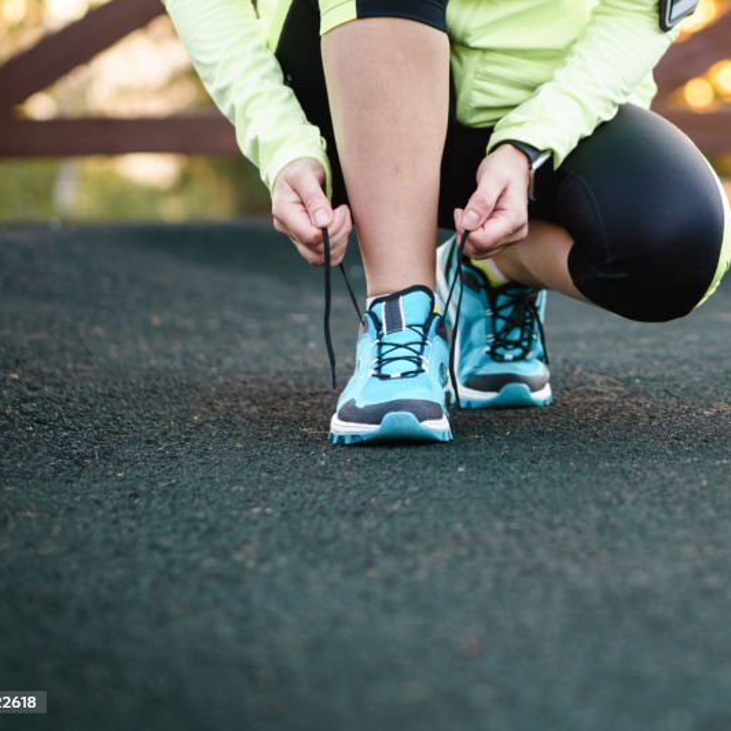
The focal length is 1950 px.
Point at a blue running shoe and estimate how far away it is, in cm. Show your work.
Position in the image: (495, 335)
Edge pixels: (452, 238), (522, 404)
Size in pixels = sqrt((522 - 452)^2 + (404 - 238)^2) = 180 px
Real size ≈ 17.0 cm
Distance = focal length * real size / size in pixels = 1950 * 17.0 / 180 = 184.2 cm
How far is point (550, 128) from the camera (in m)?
1.642
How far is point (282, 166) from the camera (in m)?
1.609
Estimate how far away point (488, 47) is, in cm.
172.0
